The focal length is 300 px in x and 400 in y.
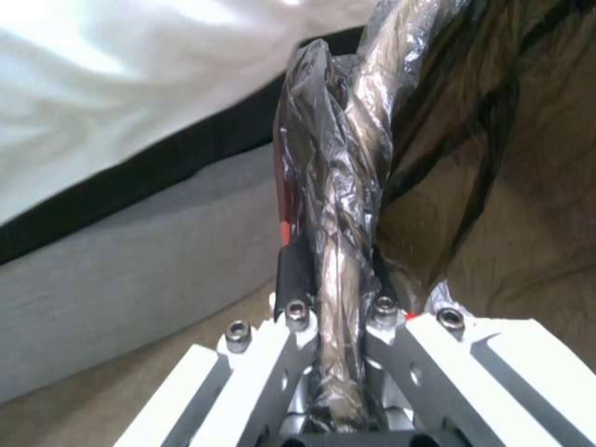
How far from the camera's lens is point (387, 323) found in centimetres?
9.7

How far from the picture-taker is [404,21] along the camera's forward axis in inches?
4.81

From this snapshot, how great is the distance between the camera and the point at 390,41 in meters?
0.12

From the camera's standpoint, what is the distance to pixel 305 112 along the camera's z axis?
12.7cm
